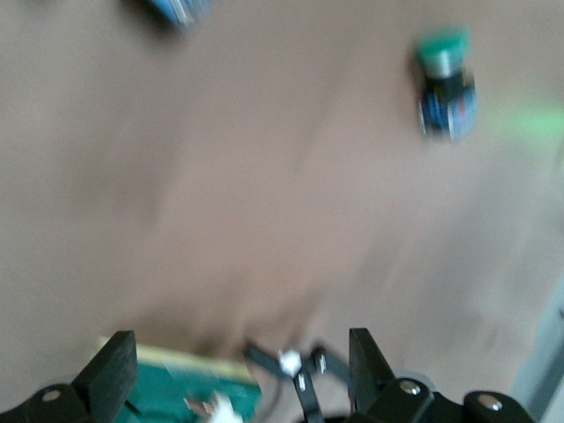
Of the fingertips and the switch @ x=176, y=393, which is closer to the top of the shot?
the fingertips
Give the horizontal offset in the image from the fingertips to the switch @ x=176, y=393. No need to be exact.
43 millimeters to the left
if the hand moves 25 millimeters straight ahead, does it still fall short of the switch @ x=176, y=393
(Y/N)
Y
